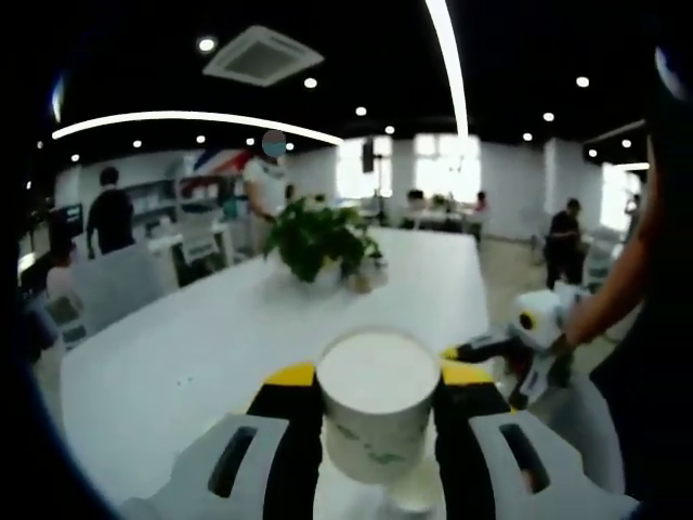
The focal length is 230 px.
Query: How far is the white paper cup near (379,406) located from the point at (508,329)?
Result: Roughly 10.8 in
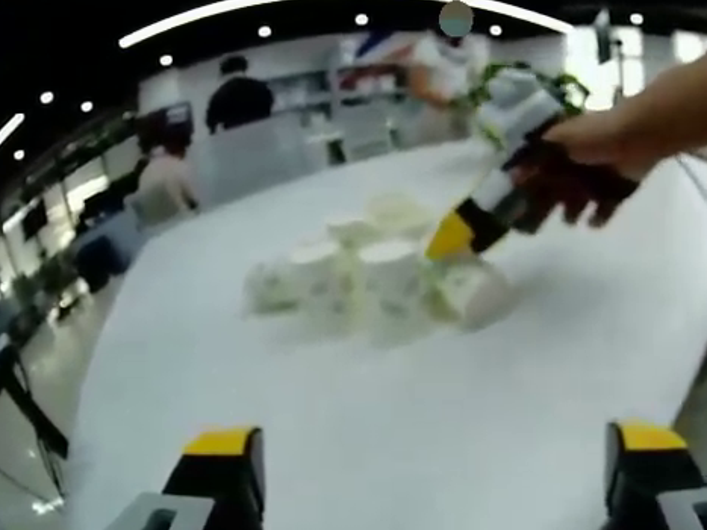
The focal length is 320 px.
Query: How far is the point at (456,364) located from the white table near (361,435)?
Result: Roughly 3.9 in
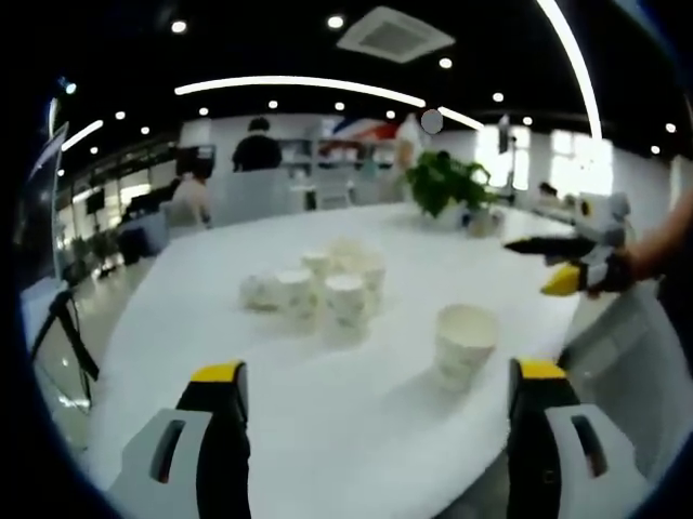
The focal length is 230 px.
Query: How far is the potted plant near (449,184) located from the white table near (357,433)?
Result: Roughly 30.6 in
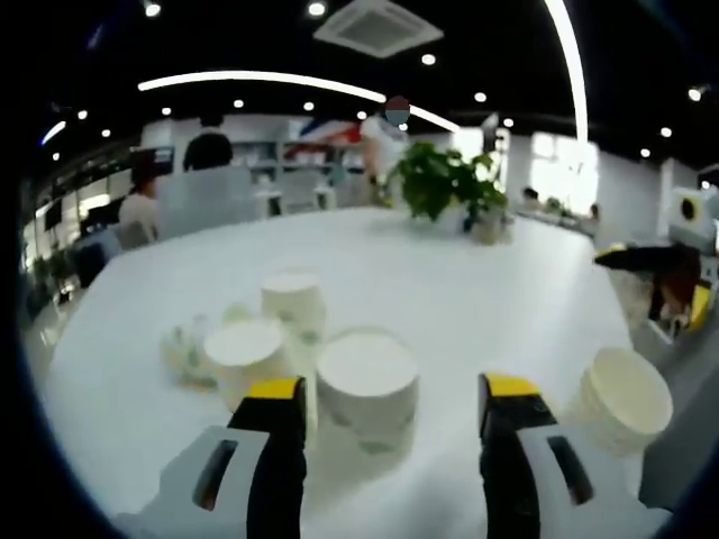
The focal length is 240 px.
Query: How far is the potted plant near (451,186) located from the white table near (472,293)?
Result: Roughly 15.7 in
